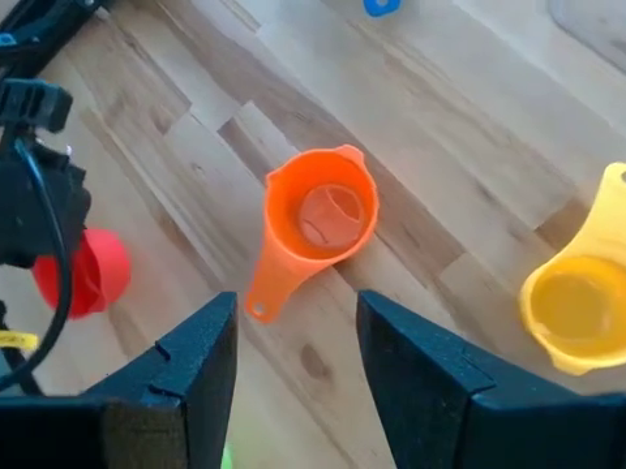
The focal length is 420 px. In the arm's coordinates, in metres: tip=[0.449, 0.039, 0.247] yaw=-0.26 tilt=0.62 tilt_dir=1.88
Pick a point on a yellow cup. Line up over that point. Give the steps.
Yellow cup: at (587, 306)
Going straight down, the gripper lands at: (387, 301)
Error right in the picture ≈ 0.138 m
Error up in the picture ≈ -0.004 m
Picture right, in the arm's axes = (cos(yaw), sin(yaw)) = (cos(-0.26), sin(-0.26)) = (0.966, -0.257)
Picture up, in the arm's axes = (-sin(yaw), cos(yaw)) = (0.257, 0.966)
Move = error right × picture right + error up × picture up = 0.138 × (0.966, -0.257) + (-0.004) × (0.257, 0.966) = (0.132, -0.039) m
Goal = tip + move = (0.449, 0.039) + (0.132, -0.039) = (0.581, 0.000) m
Length of the move = √(0.132² + (-0.039)²) = 0.138 m
Already lined up (within 0.02 m)? 0.138 ≥ 0.02, so no
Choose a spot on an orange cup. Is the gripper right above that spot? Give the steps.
Orange cup: at (320, 222)
Going straight down, the gripper lands at: (387, 301)
Error right in the picture ≈ -0.052 m
Error up in the picture ≈ 0.068 m
Picture right, in the arm's axes = (cos(yaw), sin(yaw)) = (cos(-0.26), sin(-0.26)) = (0.966, -0.257)
Picture up, in the arm's axes = (-sin(yaw), cos(yaw)) = (0.257, 0.966)
Move = error right × picture right + error up × picture up = -0.052 × (0.966, -0.257) + 0.068 × (0.257, 0.966) = (-0.033, 0.079) m
Goal = tip + move = (0.449, 0.039) + (-0.033, 0.079) = (0.416, 0.118) m
Length of the move = √((-0.033)² + 0.079²) = 0.086 m
Lined up (within 0.02 m)? 0.086 ≥ 0.02, so no
